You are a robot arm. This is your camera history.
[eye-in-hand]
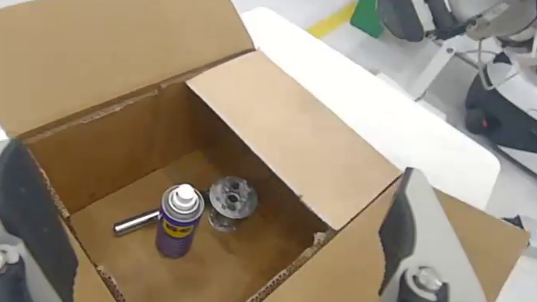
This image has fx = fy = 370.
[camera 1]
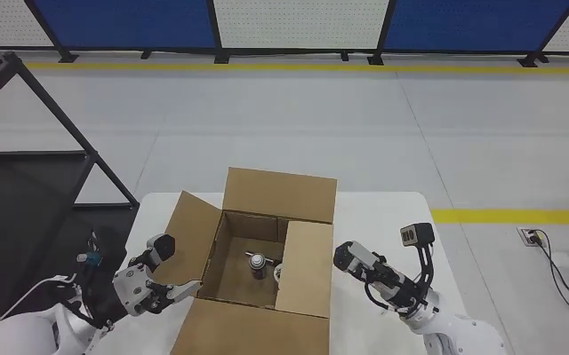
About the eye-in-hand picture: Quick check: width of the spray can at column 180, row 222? about 0.042 metres
